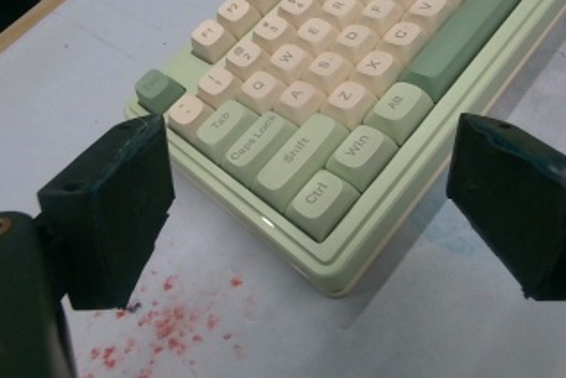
Starting from the ctrl key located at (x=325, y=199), which way in the image do you go to reach the keyboard located at (x=364, y=42): up or down?
(A) up (B) down
=> A
To get the green space bar to the horizontal middle of the wrist-camera image, which way does it need to be moved sideways?
(A) right (B) left
=> B
So in this shot, is the ctrl key right or left of the green space bar?
(A) left (B) right
=> A
Is the ctrl key wider than what fits between fingers that open to 4 centimeters?
(A) Yes (B) No
=> B
Toward the ctrl key, does the green space bar need to move up or down in the image?
(A) up (B) down
=> B
